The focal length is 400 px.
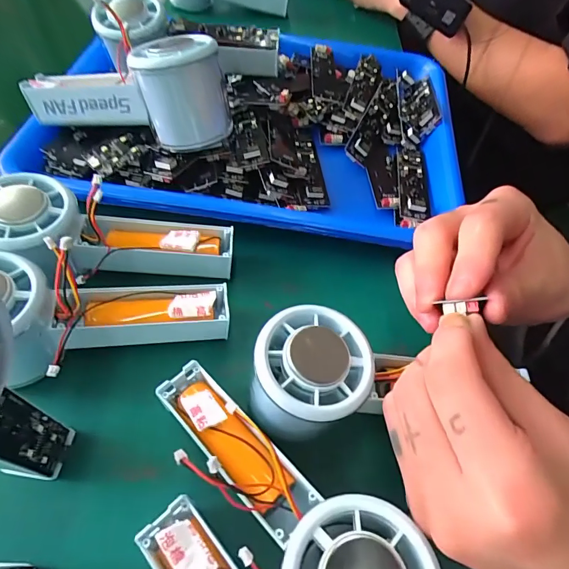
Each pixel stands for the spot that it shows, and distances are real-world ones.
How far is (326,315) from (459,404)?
80 mm

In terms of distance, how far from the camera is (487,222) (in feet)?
0.62

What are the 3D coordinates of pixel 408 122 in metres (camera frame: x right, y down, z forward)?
(0.109, -0.142, 0.353)

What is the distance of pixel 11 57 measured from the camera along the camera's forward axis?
887 mm

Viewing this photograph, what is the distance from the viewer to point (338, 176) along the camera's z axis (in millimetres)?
333

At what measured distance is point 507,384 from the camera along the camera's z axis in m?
0.16

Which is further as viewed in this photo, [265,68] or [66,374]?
[265,68]

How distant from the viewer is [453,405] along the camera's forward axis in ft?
0.46

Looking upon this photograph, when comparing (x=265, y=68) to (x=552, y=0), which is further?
(x=552, y=0)

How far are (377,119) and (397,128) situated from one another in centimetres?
2.0

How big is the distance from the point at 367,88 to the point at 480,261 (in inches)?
9.93

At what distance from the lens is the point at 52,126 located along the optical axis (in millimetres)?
309

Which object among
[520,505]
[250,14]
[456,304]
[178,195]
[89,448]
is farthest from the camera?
[250,14]

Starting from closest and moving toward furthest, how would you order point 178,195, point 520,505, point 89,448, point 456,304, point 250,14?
point 520,505 → point 456,304 → point 89,448 → point 178,195 → point 250,14

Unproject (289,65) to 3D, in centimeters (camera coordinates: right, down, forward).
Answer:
(0.5, -20.3, 37.3)

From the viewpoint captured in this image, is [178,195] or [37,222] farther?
[178,195]

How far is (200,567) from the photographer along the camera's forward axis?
16.6 cm

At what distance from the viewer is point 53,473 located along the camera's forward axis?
207mm

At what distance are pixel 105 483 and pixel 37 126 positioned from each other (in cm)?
26.3

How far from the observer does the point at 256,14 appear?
0.52 metres

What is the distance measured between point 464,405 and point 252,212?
18.0cm

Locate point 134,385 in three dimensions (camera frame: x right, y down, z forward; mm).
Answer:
(-87, 59, 234)

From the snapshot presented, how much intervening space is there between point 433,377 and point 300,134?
273mm
